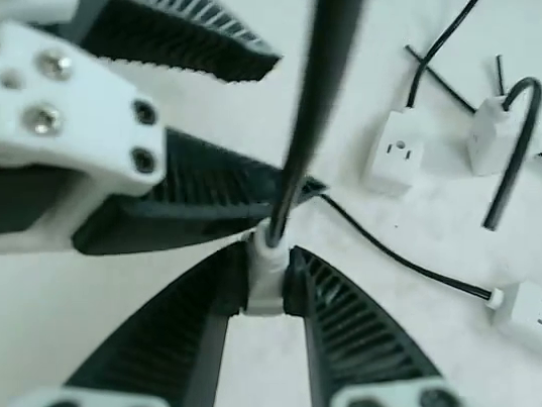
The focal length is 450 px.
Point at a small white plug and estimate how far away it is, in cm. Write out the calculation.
Pixel: (266, 291)
Edge pixels: (249, 266), (285, 268)
Span in pixels = √((285 - 249)² + (268 - 266)²) = 36 px
Actual span ≈ 1.0 cm
Depth = focal length × actual span / span in pixels = 450 × 1.0 / 36 = 12.5 cm
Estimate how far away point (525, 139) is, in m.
0.190
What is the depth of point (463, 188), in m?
0.295
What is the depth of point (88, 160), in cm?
7.3
